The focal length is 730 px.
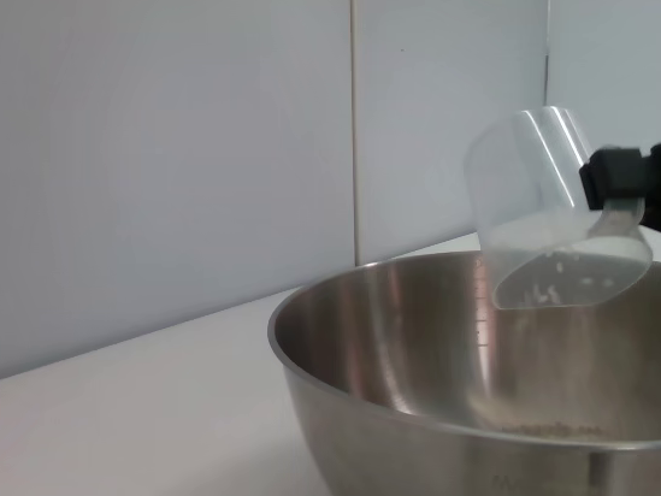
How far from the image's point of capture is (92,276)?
52.3 centimetres

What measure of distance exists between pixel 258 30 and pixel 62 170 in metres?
0.196

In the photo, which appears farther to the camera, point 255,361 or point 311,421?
point 255,361

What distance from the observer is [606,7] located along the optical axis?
0.885 metres

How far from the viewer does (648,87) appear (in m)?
0.865

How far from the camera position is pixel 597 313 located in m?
0.365

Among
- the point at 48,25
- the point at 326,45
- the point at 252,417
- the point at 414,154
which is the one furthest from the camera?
the point at 414,154

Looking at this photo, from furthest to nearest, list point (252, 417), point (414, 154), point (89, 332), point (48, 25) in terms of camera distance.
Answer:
point (414, 154) > point (89, 332) > point (48, 25) > point (252, 417)

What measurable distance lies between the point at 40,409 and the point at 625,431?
0.323 m

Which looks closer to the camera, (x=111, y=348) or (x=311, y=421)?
(x=311, y=421)

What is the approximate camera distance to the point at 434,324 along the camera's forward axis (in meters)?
0.378

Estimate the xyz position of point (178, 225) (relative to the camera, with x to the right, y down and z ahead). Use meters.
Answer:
(-0.117, -0.017, 0.567)

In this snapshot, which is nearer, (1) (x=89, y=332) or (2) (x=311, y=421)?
(2) (x=311, y=421)

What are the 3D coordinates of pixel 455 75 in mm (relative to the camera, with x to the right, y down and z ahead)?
(136, -187, 795)

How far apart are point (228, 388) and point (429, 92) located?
43.1 centimetres

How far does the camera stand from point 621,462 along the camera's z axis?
0.639ft

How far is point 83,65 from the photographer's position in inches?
19.33

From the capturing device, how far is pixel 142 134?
53.1cm

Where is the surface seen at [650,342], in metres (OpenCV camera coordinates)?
(0.151, 0.045, 0.347)

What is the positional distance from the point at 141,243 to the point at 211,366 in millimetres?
115

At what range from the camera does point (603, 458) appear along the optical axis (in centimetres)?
19.5

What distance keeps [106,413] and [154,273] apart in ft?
0.494

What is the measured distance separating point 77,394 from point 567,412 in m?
0.288
